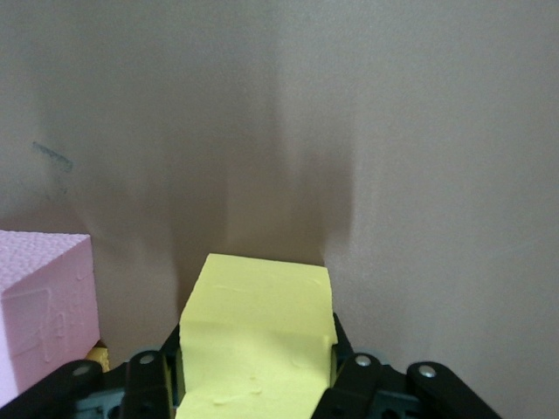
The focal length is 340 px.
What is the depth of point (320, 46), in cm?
15.1
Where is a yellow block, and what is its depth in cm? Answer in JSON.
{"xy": [258, 332], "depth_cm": 12.1}
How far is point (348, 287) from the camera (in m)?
0.184
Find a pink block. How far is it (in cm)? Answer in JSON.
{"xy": [49, 323], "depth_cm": 14.4}
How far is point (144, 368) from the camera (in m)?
0.109
